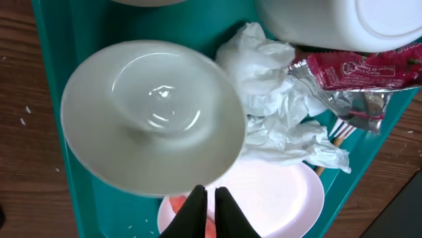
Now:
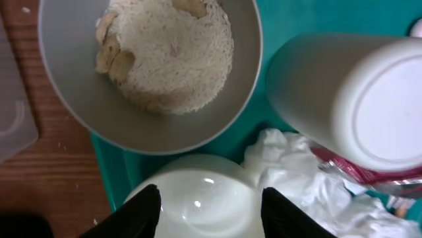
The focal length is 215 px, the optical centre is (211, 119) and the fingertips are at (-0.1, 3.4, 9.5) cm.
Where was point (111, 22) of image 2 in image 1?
out of view
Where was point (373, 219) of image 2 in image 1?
[317, 144]
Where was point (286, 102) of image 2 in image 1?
out of view
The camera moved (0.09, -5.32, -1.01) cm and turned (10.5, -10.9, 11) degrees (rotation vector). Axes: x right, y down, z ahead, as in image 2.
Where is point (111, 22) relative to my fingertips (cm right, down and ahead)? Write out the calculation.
In image 1: out of view, so can't triangulate
Depth by eye ≈ 14.4 cm
Right of the camera = (x - centre x) * depth / focal length = (111 - 211) * 14.4 / 215 = -6.7 cm
Down from the camera = (y - centre y) * depth / focal length = (22 - 119) * 14.4 / 215 = -6.5 cm
Offset = (right, down, depth) - fingertips = (-6.7, -6.5, 14.4) - (-0.1, 3.4, 9.5) = (-6.6, -9.9, 4.9) cm
Between the fingers? no
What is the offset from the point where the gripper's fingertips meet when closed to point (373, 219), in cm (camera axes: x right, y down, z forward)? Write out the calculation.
In image 1: (317, 144)
Lens distortion: small
Corrected for the turn = (317, 144) rotated by (-10.5, 10.9, -11) degrees = (386, 162)
Disparity in y = 162 - 219 = -57 px
Pixels from centre = 162 - 119 = 43 px
Depth = (focal length * move down - pixels from centre * move ahead) / disparity = (215 * (-5.32) - 43 * (-1.01)) / (-57) = (-1143.8 - (-43.43)) / (-57) = -1100.37 / (-57) = 19.3 cm
Right of the camera ≈ 14.8 cm
Down from the camera ≈ 9.1 cm
Offset = (right, down, depth) - fingertips = (14.8, 9.1, 19.3) - (-0.1, 3.4, 9.5) = (14.9, 5.7, 9.8) cm
Between the fingers? no
